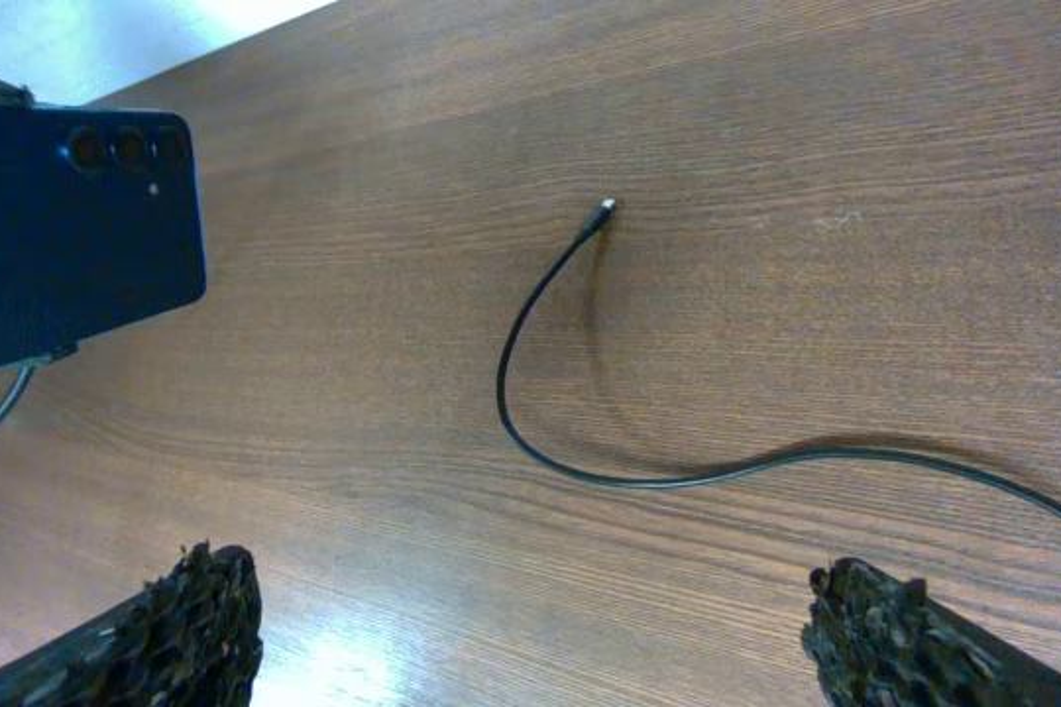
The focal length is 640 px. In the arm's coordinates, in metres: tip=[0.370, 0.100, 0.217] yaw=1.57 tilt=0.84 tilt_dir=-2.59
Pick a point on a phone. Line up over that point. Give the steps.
Phone: at (61, 185)
Spot straight below the gripper: (804, 546)
Error right in the picture ~ -0.150 m
Error up in the picture ~ 0.100 m
Picture right, in the arm's axes = (cos(yaw), sin(yaw)) = (cos(1.57), sin(1.57)) = (0.001, 1.000)
Picture up, in the arm's axes = (-sin(yaw), cos(yaw)) = (-1.000, 0.001)
Move = error right * picture right + error up * picture up = -0.150 * (0.001, 1.000) + 0.100 * (-1.000, 0.001) = (-0.100, -0.150) m
Target = tip + move = (0.370, 0.100) + (-0.100, -0.150) = (0.270, -0.050) m
Length of the move = sqrt((-0.100)**2 + (-0.150)**2) = 0.180 m
Already lined up (within 0.02 m)? 0.180 >= 0.02, so no
